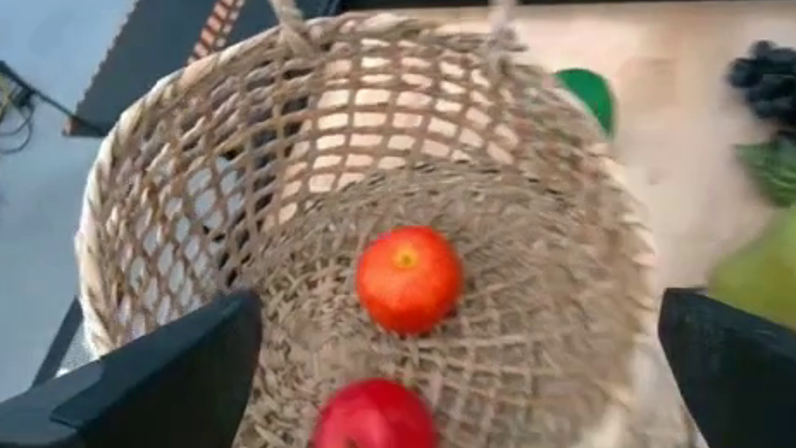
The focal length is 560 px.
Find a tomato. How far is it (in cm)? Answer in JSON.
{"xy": [409, 274], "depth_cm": 37.6}
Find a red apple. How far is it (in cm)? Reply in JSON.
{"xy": [376, 438], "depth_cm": 33.1}
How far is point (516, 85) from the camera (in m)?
0.29
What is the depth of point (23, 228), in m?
1.93
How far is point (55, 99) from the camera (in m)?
2.21
